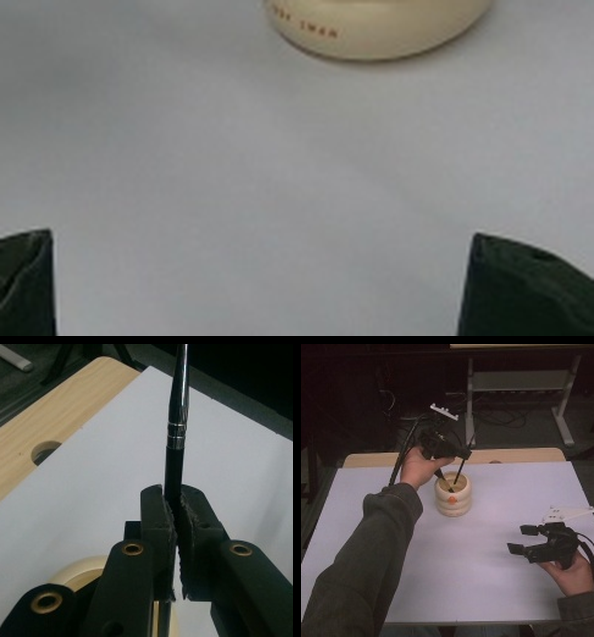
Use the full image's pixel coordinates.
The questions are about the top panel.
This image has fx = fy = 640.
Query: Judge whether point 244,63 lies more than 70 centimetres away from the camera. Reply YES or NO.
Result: NO
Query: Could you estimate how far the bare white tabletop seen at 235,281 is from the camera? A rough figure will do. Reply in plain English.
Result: I'd say 22 centimetres.
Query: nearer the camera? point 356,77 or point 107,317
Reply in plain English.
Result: Looks like point 107,317.
